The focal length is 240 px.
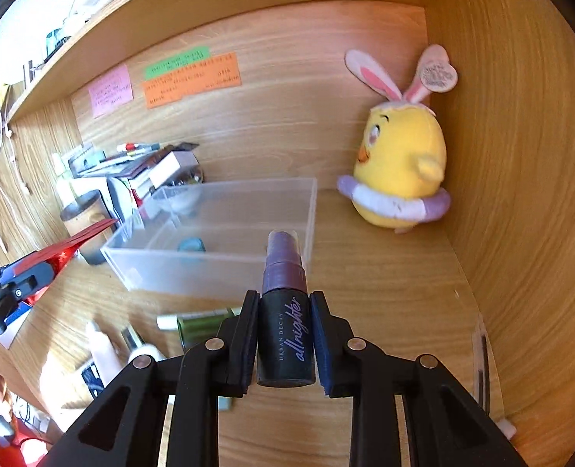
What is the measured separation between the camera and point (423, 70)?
8.97 inches

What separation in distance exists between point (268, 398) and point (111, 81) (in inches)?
24.42

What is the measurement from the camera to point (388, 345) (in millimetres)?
192

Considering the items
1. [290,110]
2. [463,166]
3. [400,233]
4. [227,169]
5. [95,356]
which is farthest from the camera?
[227,169]

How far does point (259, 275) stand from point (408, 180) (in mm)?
195

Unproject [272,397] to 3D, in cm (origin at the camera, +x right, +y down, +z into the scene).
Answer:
(-1.2, 13.8, 16.7)

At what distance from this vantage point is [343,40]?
0.28m

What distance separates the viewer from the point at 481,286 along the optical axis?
200 mm

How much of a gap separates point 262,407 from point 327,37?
47.6 cm

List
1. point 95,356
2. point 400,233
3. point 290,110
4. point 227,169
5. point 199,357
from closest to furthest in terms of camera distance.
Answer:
point 199,357
point 95,356
point 400,233
point 290,110
point 227,169

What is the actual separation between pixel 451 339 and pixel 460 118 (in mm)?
262

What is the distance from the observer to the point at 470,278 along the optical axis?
0.23 meters

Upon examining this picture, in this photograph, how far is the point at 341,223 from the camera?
0.35 metres

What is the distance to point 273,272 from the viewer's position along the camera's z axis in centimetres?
12.1

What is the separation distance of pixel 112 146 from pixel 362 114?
551 millimetres

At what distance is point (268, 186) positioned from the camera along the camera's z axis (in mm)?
332

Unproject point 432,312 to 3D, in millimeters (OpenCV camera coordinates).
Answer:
(155, 83, 210)

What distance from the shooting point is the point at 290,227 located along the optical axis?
0.36m

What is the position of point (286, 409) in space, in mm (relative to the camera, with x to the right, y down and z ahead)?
(0, 143, 157)

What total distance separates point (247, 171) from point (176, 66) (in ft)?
0.84

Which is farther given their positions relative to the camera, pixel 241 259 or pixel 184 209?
pixel 184 209

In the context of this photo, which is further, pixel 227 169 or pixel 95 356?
pixel 227 169
